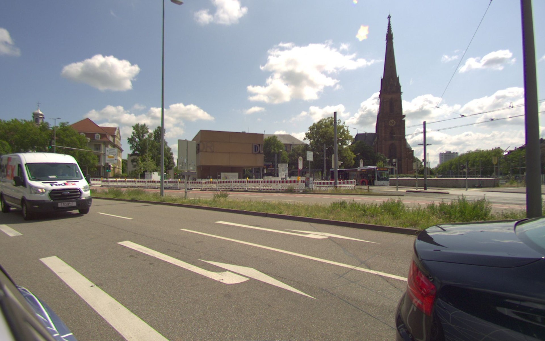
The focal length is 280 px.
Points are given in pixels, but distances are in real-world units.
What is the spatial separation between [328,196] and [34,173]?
16607mm

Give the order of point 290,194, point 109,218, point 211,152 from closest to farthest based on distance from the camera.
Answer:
1. point 109,218
2. point 290,194
3. point 211,152

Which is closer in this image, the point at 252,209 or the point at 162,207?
the point at 252,209

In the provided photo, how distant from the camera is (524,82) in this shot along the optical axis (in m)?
6.78

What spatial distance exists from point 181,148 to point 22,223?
7.32 meters

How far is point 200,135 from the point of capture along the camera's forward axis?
3810 centimetres

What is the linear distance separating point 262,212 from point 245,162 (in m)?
30.7

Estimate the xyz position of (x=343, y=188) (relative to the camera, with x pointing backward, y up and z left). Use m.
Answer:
(-26.43, -1.73, -7.04)

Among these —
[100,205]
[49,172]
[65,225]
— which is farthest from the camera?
[100,205]

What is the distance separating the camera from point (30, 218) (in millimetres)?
10259

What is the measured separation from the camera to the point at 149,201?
15239 mm

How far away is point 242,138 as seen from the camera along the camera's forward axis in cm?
4020

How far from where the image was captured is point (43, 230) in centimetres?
784

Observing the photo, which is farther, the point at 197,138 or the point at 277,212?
the point at 197,138

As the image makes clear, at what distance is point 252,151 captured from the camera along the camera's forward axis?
40.7m

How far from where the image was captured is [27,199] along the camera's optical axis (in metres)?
9.82

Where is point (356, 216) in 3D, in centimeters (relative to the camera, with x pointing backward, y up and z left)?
(-868, -139, -271)

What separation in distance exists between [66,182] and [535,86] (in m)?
14.7

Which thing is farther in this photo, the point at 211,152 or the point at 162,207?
the point at 211,152

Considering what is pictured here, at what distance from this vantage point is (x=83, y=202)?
1084 cm

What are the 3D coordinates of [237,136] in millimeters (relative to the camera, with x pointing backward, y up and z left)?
(-39935, 4563, 4359)

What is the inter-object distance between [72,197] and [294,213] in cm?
829

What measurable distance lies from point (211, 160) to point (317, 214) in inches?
1221
